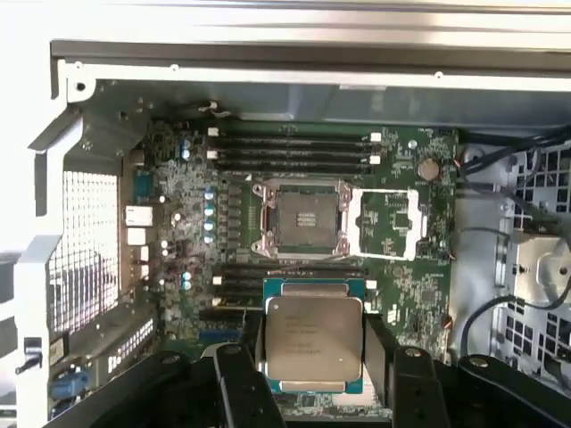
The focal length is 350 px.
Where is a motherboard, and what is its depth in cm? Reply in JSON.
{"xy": [262, 200], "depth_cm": 33.3}
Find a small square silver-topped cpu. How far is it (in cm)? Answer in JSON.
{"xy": [314, 333], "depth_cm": 15.6}
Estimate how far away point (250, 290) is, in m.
0.34
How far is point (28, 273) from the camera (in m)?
0.19
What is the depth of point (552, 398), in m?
0.09
